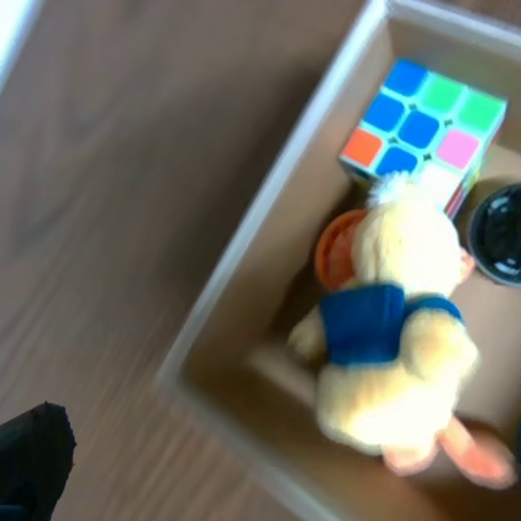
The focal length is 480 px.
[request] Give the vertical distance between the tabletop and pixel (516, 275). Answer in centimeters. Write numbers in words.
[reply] three centimetres
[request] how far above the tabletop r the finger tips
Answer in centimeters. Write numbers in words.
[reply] nineteen centimetres
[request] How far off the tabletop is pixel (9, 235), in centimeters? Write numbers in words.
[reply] zero centimetres
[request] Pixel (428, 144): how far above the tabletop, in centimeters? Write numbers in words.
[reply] seven centimetres
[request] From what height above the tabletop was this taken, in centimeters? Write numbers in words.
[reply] twenty-eight centimetres
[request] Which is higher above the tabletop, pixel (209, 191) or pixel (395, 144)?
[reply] pixel (395, 144)
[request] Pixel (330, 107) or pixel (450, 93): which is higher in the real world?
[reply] pixel (330, 107)
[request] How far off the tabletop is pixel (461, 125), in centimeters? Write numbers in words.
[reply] seven centimetres
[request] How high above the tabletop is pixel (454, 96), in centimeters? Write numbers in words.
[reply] seven centimetres
